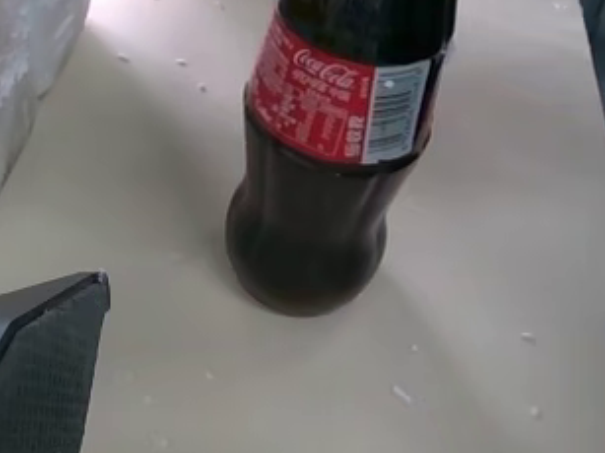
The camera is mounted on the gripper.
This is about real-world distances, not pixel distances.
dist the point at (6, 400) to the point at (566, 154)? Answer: 31.3 centimetres
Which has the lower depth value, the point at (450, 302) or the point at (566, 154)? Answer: The point at (450, 302)
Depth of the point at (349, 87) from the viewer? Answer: 19.6 centimetres
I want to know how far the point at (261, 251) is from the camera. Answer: 24.7 centimetres
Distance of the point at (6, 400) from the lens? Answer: 7.0 centimetres
